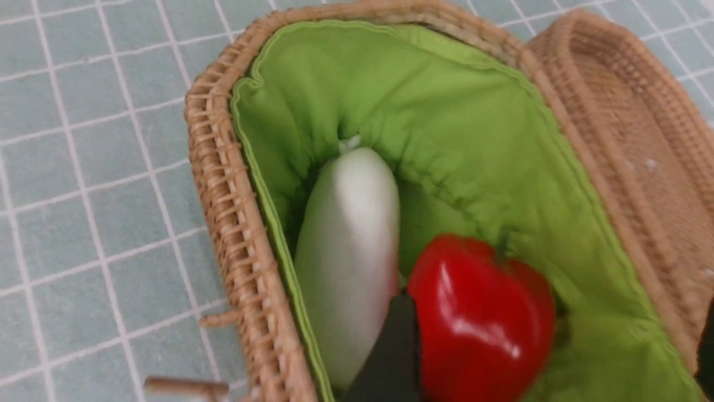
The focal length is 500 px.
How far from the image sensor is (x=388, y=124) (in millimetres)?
287

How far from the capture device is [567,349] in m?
0.249

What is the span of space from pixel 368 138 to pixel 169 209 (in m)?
0.136

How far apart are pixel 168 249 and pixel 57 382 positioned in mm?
91

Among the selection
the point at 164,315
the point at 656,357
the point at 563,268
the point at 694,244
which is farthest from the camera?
the point at 694,244

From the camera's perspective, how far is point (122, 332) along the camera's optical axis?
28.9 cm

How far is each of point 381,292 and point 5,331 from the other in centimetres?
20.9

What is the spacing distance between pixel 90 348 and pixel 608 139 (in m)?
0.299

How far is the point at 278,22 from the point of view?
0.225 meters

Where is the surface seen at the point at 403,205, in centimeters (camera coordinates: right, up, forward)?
(2.3, 0.3, 32.2)

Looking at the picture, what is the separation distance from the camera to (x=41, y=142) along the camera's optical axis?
1.076 feet

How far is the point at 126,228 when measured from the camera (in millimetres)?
314

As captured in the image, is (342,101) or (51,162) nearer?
(342,101)

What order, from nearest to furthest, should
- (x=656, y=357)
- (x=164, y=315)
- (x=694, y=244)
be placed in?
(x=656, y=357), (x=164, y=315), (x=694, y=244)

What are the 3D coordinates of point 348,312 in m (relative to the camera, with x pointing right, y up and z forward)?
(-0.009, -0.049, 0.244)

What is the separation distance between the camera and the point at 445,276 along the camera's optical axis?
0.716 feet

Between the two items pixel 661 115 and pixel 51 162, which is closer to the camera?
pixel 51 162

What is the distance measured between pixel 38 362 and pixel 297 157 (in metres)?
0.179

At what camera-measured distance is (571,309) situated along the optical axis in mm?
251

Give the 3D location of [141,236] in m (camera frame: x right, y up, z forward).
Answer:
(-0.139, -0.016, 0.313)

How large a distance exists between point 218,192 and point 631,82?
31.3cm

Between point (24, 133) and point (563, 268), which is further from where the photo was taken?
point (24, 133)

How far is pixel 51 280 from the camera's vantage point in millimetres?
294
